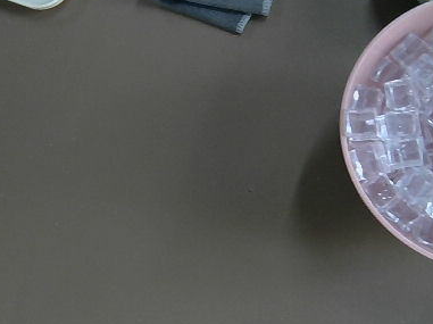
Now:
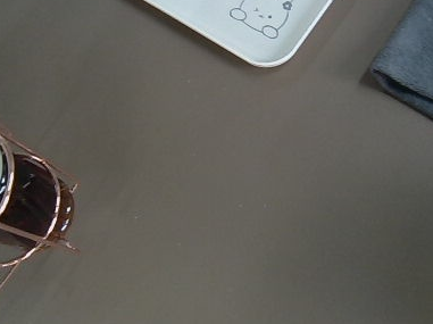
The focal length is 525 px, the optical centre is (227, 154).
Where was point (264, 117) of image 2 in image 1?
[56, 56]
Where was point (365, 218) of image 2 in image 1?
[164, 125]
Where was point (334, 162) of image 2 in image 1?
[128, 81]
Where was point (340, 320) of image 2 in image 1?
[158, 220]
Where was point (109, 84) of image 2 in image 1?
out of view
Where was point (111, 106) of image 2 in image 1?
out of view
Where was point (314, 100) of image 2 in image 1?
[99, 29]
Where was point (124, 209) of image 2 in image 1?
out of view
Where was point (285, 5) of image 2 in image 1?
out of view
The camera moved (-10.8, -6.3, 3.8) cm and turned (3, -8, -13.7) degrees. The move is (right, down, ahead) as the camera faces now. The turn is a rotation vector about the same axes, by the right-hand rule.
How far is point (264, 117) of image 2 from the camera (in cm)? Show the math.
Match in image 1: (56, 56)
Lens distortion: small
With the camera's turn undone = (56, 56) rotated by (-3, 8, 13.7) degrees = (158, 59)
Disparity in x = 158 - 264 = -106 px
Pixels from centre = 158 - 227 = -69 px
Depth = (focal length · move right - pixels from centre · move ahead) / disparity = (525 · (-10.8) - (-69) · 3.8) / (-106) = (-5670 - (-262.2)) / (-106) = -5407.8 / (-106) = 51.0 cm
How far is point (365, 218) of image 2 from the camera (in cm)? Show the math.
Match in image 1: (164, 125)
Lens distortion: small
With the camera's turn undone = (164, 125) rotated by (-3, 8, 13.7) degrees = (242, 147)
Disparity in x = 242 - 365 = -123 px
Pixels from centre = 242 - 227 = 15 px
Depth = (focal length · move right - pixels from centre · move ahead) / disparity = (525 · (-10.8) - 15 · 3.8) / (-123) = (-5670 - 57) / (-123) = -5727 / (-123) = 46.6 cm
